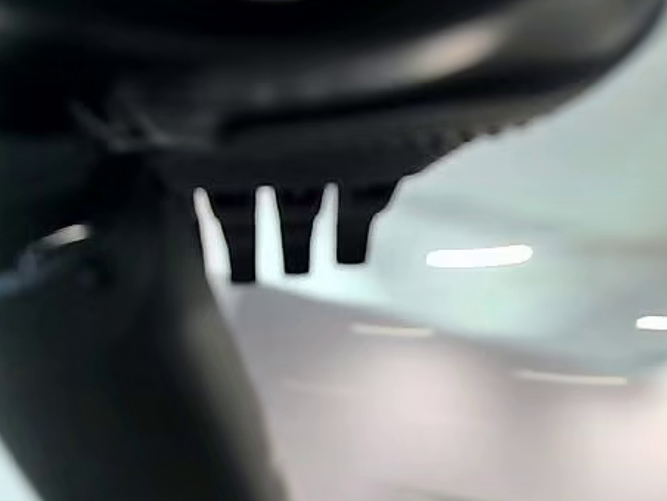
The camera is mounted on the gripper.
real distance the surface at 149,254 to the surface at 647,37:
8 centimeters.
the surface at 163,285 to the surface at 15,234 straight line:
2 centimeters.
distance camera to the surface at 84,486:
7 centimeters.
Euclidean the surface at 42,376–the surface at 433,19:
7 centimeters.
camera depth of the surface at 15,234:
6 centimeters.
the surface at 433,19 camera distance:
5 centimeters.
